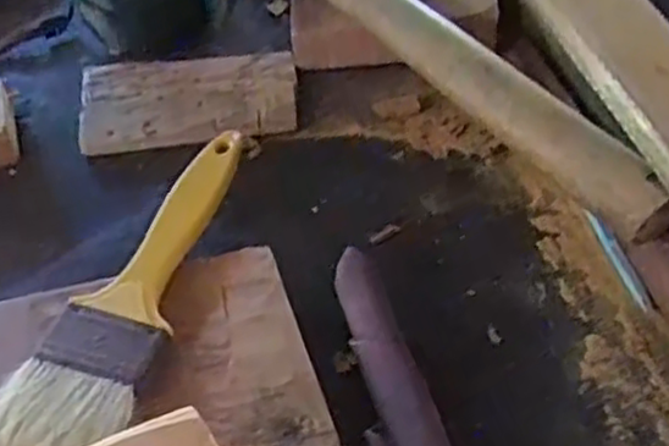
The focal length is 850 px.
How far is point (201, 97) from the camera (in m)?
0.44
